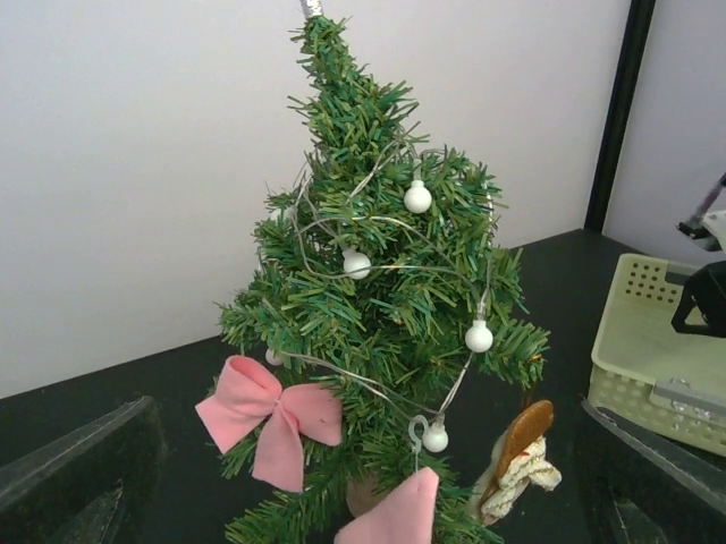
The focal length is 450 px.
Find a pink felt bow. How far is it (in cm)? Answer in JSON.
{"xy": [247, 396], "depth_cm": 31.0}
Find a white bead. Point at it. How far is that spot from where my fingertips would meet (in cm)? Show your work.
Where the fingertips would meet: at (367, 428), depth ~ 9.6 cm
White bead: at (416, 198), depth ~ 24.8 cm
Ahead = object depth - fingertip depth = 24.8 - 9.6 = 15.2 cm
Right of the fingertips ~ 2.8 cm
Down from the fingertips ~ -7.5 cm
Distance = sqrt(ahead**2 + right**2 + down**2) = sqrt(15.2**2 + 2.8**2 + (-7.5)**2) = 17.2 cm
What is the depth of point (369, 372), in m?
0.253
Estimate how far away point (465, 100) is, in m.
0.736
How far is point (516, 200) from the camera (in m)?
0.887
